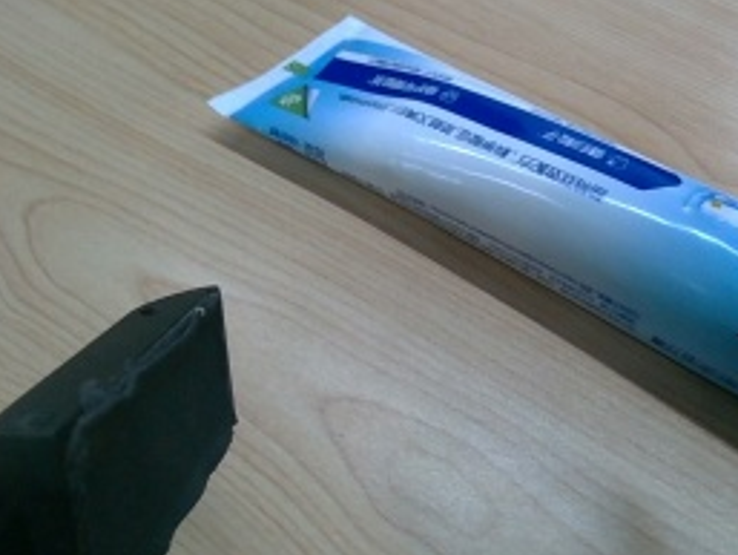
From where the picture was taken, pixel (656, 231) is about 0.124 metres away.
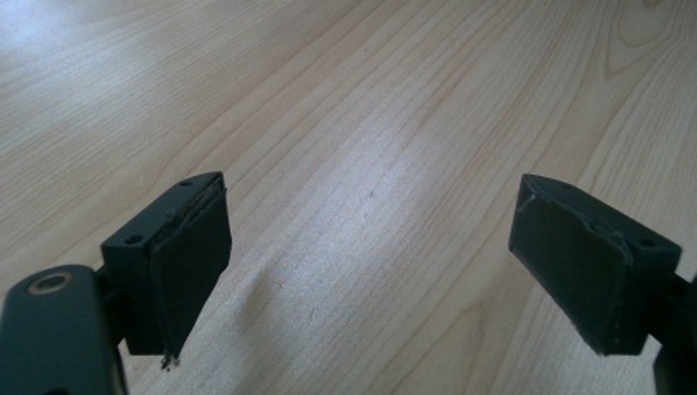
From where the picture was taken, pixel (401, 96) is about 0.167 metres away.
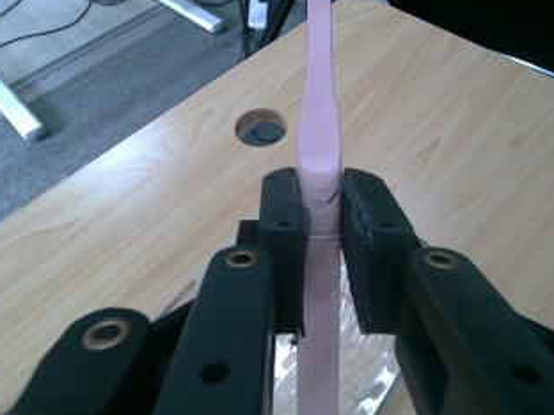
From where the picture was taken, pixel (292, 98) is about 0.386 metres away.
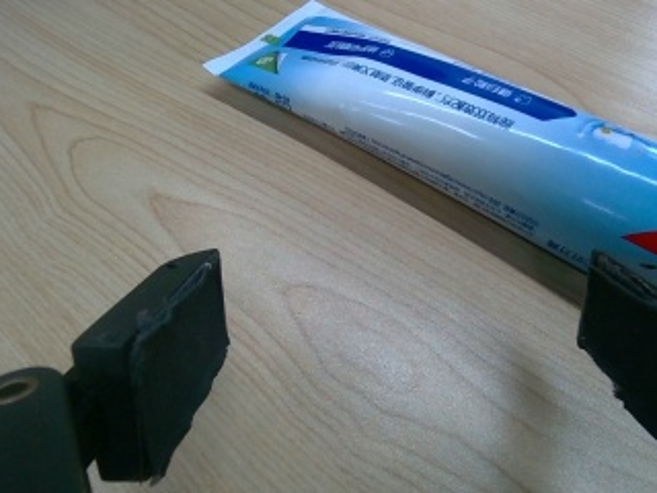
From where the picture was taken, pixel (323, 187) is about 0.148 metres away.
